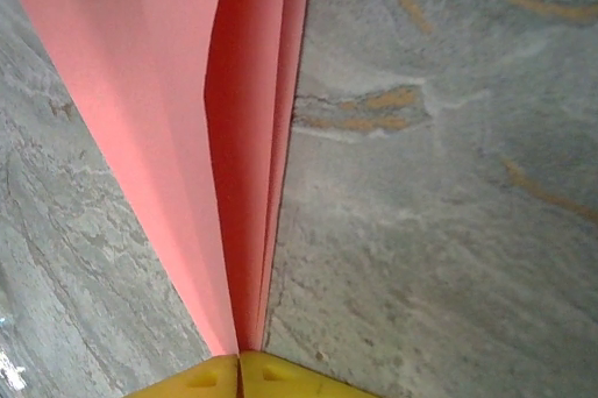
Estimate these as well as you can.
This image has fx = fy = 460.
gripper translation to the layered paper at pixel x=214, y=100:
5 mm left; 54 mm up; 11 mm forward.
